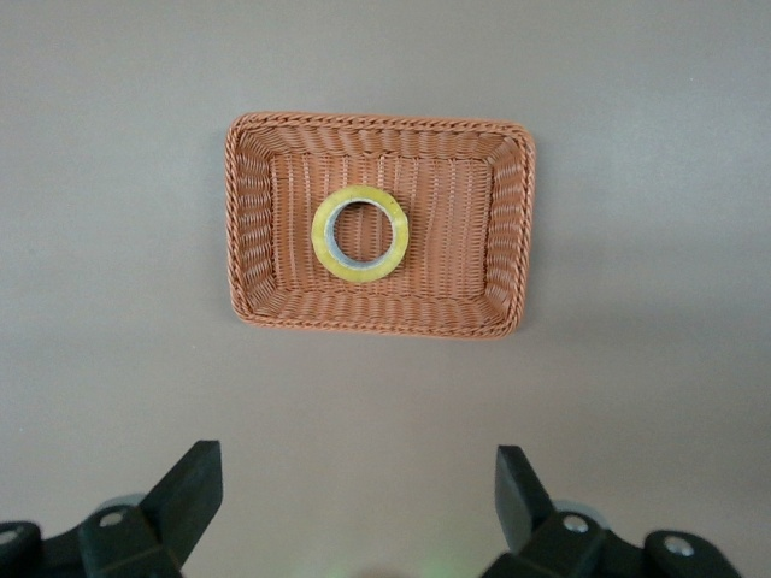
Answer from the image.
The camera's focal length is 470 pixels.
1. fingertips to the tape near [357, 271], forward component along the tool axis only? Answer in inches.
About 15.9 inches
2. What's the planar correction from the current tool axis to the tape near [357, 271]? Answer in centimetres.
Left 2.9 centimetres and up 5.4 centimetres
